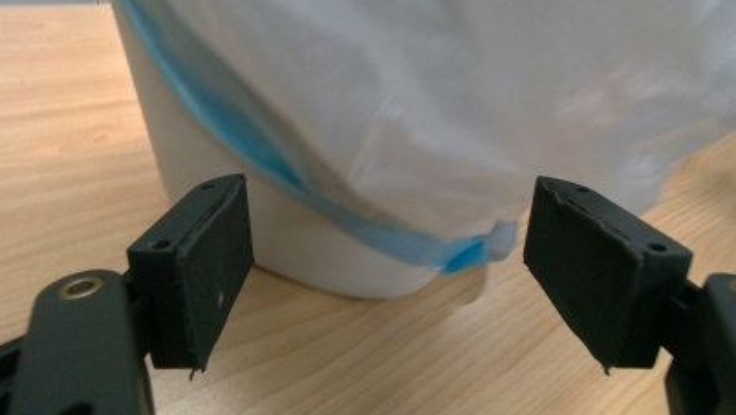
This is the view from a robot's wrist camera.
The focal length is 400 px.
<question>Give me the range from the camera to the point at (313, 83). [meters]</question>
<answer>Roughly 0.089 m</answer>
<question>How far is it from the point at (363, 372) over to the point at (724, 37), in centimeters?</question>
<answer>Roughly 17.5 cm</answer>
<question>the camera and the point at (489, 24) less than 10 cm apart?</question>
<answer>Yep</answer>
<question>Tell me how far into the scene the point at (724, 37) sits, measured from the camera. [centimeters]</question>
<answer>Roughly 7.9 cm</answer>
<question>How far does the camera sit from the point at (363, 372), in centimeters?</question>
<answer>Roughly 19.1 cm</answer>
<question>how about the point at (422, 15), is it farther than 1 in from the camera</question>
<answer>Yep</answer>
